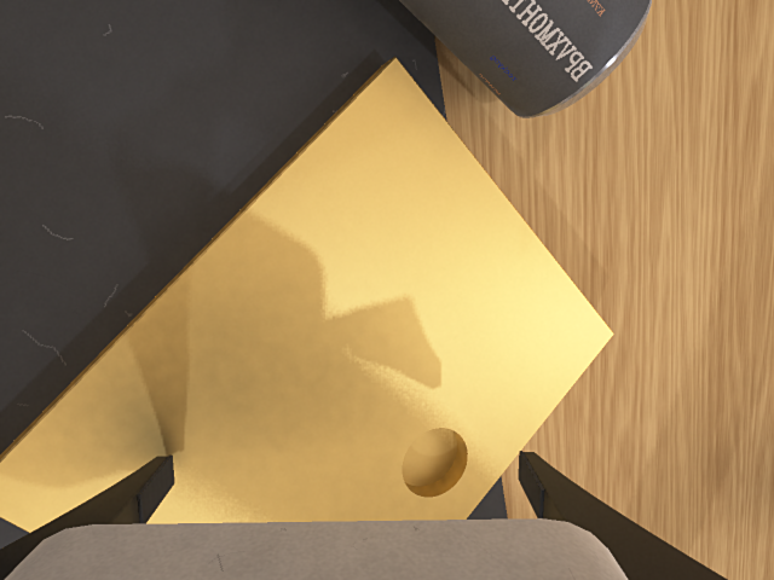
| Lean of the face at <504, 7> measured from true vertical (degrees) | 41 |
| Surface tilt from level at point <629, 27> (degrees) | 6 |
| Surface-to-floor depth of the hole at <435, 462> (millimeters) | 8 |
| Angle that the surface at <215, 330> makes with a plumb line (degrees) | 90 |
